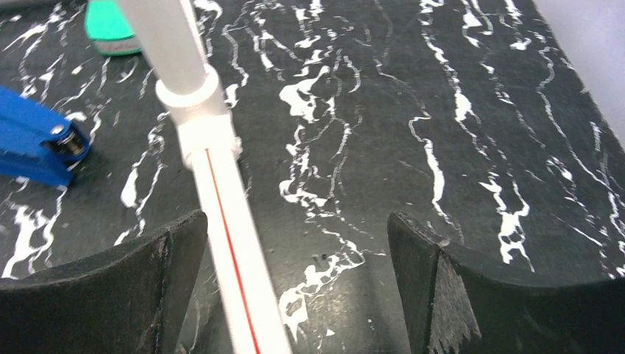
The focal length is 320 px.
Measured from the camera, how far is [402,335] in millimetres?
167

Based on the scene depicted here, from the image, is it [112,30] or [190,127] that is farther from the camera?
[112,30]

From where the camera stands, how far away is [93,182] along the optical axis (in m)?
0.200

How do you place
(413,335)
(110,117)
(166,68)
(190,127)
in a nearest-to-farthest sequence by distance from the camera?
(413,335) < (166,68) < (190,127) < (110,117)

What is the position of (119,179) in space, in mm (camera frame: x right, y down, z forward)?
(-123, 0, 202)

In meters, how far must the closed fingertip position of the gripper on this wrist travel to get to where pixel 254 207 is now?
0.055

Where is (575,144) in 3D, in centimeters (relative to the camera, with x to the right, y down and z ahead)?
(19.3, -2.6, 23.2)

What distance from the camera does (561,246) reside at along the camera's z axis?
19.5cm

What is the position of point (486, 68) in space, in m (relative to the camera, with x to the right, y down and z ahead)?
(0.145, -0.093, 0.266)

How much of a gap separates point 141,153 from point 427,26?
262mm

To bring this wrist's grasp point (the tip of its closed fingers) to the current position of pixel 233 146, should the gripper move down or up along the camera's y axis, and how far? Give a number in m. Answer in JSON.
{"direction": "up", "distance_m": 0.038}

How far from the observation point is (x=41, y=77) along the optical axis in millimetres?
238

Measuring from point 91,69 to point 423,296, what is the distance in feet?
0.918

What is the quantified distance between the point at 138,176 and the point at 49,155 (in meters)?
0.047

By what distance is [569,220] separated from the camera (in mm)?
203

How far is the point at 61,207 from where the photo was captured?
19.1 cm

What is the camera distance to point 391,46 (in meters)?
0.273

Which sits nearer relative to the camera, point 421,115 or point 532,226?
point 532,226

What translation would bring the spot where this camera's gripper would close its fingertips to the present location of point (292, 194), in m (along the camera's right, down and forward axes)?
(-0.005, -0.009, 0.053)

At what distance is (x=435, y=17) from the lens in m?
0.295

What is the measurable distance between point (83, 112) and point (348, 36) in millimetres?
214

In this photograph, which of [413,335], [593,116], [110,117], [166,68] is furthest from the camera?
[593,116]

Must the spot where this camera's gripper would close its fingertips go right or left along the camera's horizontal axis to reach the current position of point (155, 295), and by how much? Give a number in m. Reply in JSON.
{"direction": "left", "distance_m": 0.041}

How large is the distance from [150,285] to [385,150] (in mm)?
169

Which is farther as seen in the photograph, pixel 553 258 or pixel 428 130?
pixel 428 130

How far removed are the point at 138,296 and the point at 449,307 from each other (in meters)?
0.086

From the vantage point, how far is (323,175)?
210 mm
